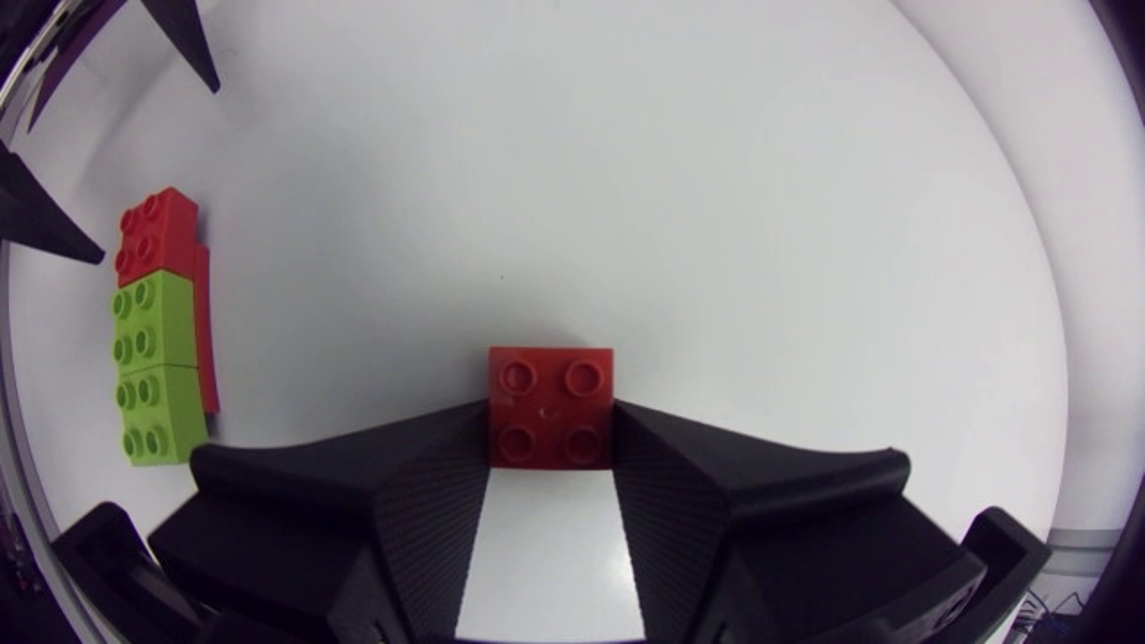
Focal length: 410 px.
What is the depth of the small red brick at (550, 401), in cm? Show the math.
Physical span: about 3.2 cm
Endpoints: (550, 347), (550, 469)
Span in pixels = 469 - 347 = 122 px
Depth = focal length * physical span / span in pixels = 410 * 3.2 / 122 = 10.8 cm
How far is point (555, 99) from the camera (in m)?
0.141
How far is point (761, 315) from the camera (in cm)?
13.3
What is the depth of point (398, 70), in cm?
13.7
